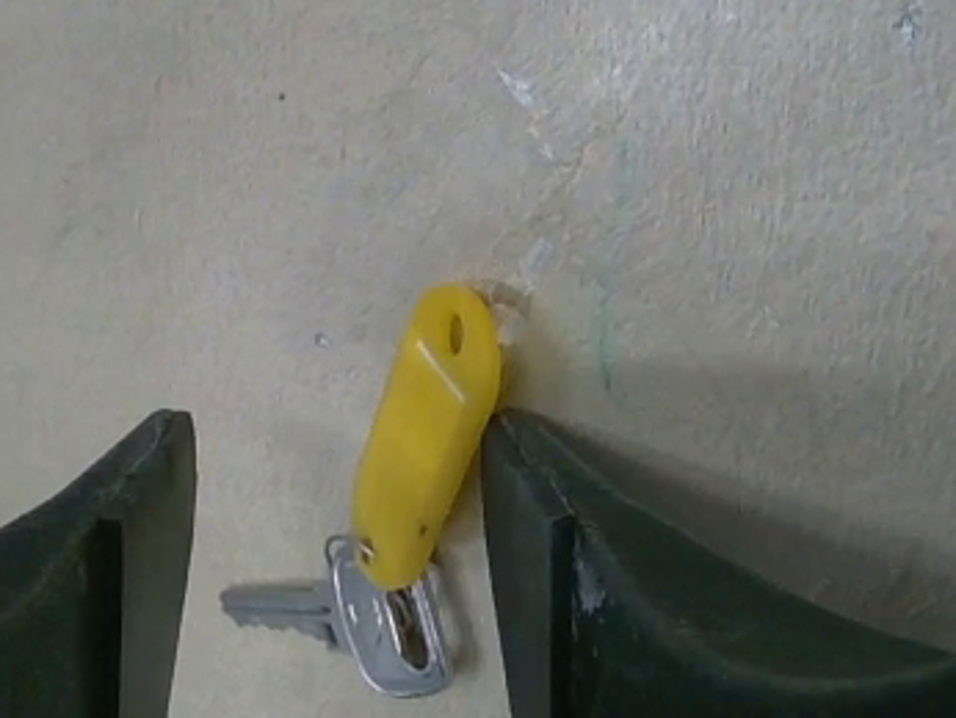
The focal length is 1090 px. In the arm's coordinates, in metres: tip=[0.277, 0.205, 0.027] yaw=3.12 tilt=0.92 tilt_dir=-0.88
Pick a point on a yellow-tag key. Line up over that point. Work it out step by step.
Yellow-tag key: pixel (443, 387)
Spot straight below the gripper: (376, 418)
Gap right in the image ≈ 0.012 m
Gap up in the image ≈ 0.007 m
Image right, in the arm's axes = (cos(yaw), sin(yaw)) = (cos(3.12), sin(3.12)) = (-1.000, 0.022)
Image up, in the arm's axes = (-sin(yaw), cos(yaw)) = (-0.022, -1.000)
Move = gap right × image right + gap up × image up = 0.012 × (-1.000, 0.022) + 0.007 × (-0.022, -1.000) = (-0.012, -0.007) m
New position = tip + move = (0.277, 0.205) + (-0.012, -0.007) = (0.265, 0.198) m
Distance to move = √((-0.012)² + (-0.007)²) = 0.014 m
Lined up to begin with (within 0.02 m)? 0.014 < 0.02, so yes
